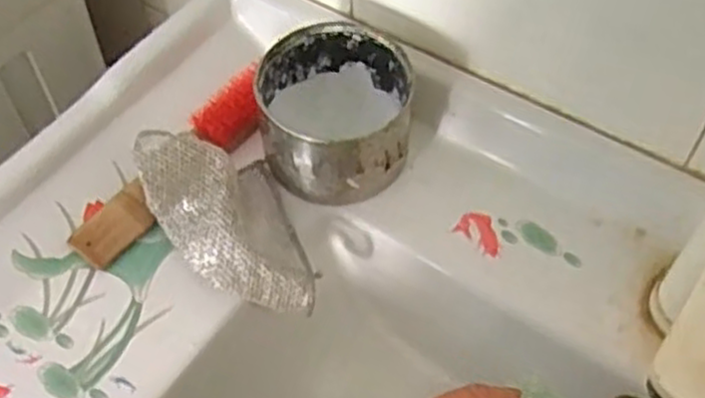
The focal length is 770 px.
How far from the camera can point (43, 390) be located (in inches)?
17.61

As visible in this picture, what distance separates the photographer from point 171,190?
0.476 meters

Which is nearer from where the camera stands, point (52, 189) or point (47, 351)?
point (47, 351)

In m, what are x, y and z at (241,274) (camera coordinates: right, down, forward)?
(-0.069, 0.047, 0.473)

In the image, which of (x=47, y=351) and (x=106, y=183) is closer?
(x=47, y=351)

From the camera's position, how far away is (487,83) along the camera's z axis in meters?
0.518

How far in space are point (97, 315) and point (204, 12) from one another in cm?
24.2

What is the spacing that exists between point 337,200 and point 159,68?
17.1cm

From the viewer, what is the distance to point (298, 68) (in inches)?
21.28

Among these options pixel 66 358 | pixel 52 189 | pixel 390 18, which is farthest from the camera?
pixel 390 18

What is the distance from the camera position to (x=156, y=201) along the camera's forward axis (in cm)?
47.7

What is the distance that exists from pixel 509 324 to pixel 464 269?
0.044 meters

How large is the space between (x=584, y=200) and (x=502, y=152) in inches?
2.50

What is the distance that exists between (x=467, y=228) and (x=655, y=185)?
4.76 inches

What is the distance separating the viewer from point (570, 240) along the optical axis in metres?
0.507

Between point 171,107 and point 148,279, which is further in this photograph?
point 171,107

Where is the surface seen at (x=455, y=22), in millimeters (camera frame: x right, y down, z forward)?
(68, -117, 508)

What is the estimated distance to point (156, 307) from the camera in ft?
1.577

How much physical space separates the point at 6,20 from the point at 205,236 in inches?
9.30

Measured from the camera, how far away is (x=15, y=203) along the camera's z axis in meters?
0.499

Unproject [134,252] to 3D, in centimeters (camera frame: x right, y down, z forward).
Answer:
(-14.4, 3.6, 50.2)

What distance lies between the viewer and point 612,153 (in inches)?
19.69

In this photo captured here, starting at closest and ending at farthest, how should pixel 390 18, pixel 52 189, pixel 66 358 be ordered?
pixel 66 358 → pixel 52 189 → pixel 390 18
